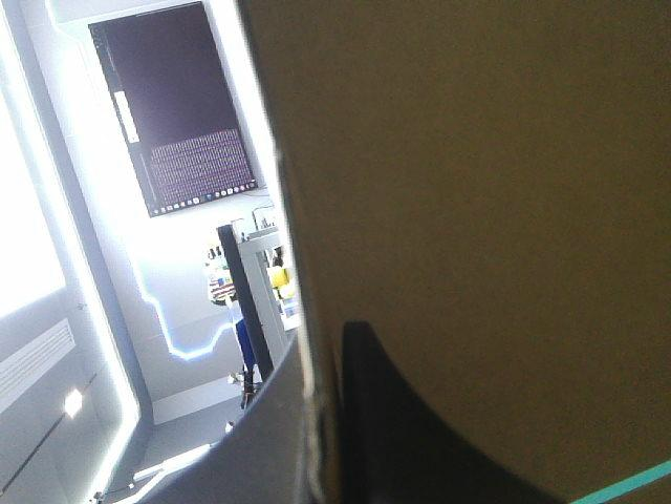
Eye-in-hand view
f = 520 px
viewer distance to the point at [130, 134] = 4.11 m
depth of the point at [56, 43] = 3.99 m
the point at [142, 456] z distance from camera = 4.37 m
